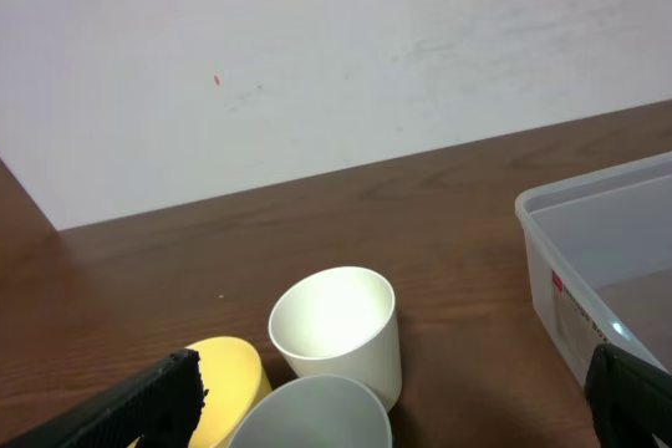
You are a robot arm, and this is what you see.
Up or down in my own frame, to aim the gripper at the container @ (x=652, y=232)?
Down.
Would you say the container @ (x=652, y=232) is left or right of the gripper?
Right.
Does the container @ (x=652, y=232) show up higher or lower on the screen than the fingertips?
Higher.
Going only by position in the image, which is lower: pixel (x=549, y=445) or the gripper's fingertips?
Pixel (x=549, y=445).
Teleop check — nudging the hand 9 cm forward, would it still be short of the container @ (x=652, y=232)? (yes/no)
Yes.
